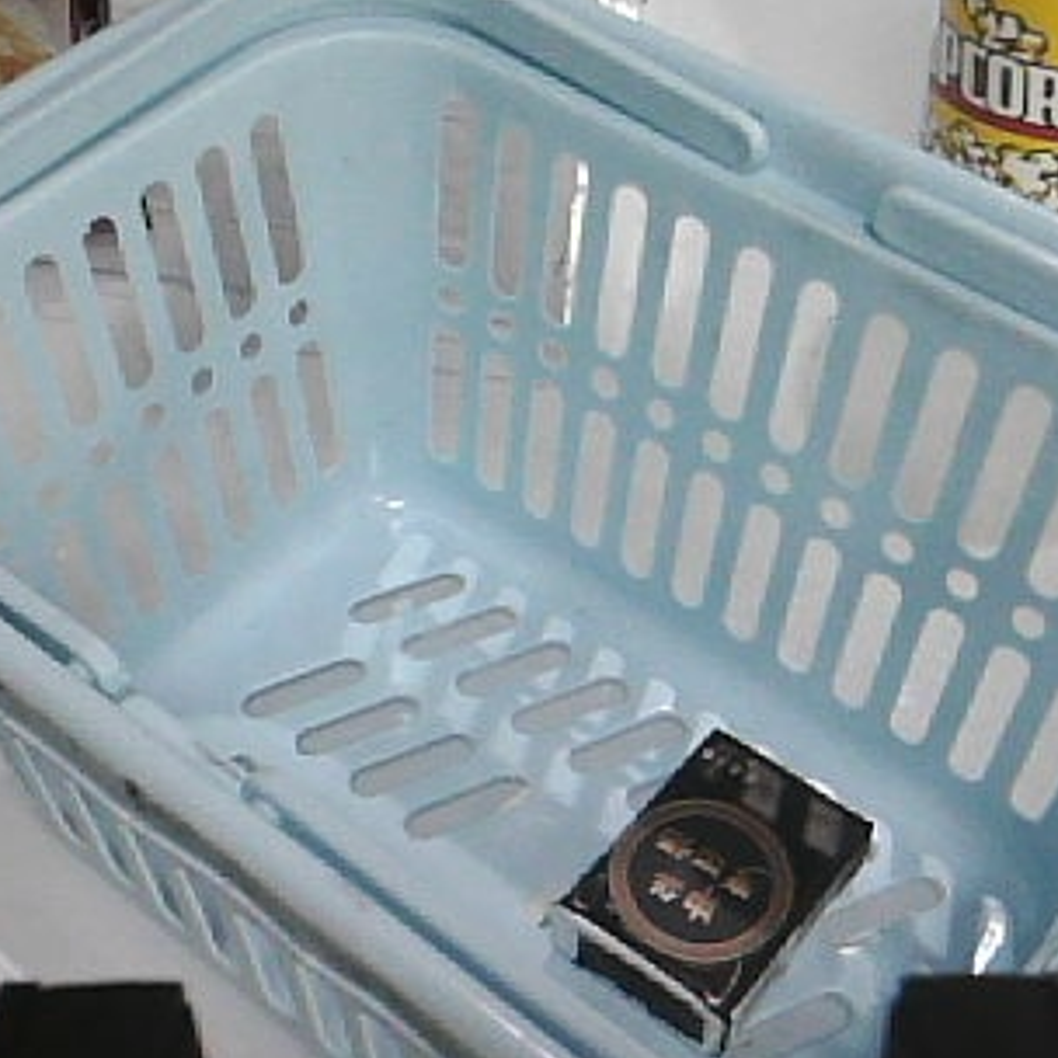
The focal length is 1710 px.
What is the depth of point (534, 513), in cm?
53.3
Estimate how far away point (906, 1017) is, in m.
0.105
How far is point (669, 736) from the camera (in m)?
0.509
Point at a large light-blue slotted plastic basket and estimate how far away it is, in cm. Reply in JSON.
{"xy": [388, 405], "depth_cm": 53.4}
